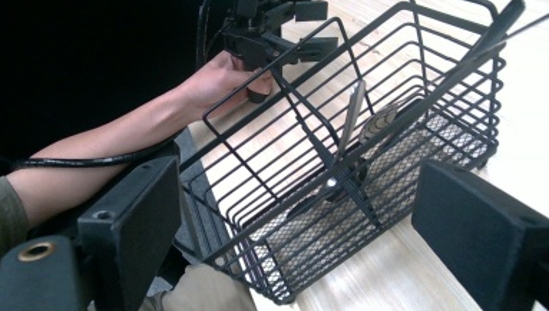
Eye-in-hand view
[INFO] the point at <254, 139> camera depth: 39 centimeters.
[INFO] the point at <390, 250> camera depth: 25 centimeters.
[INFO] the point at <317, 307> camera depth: 25 centimeters.
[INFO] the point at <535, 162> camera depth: 24 centimeters.
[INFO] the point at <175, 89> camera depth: 38 centimeters.
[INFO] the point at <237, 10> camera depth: 32 centimeters.
